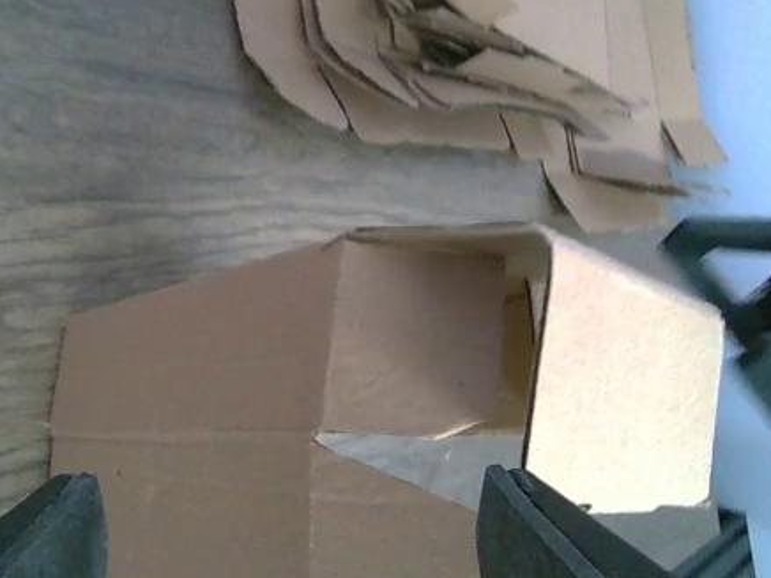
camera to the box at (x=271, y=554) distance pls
Estimated at 0.167 metres.
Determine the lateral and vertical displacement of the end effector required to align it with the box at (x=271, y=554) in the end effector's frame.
You'd go 0.005 metres to the left and 0.063 metres down.
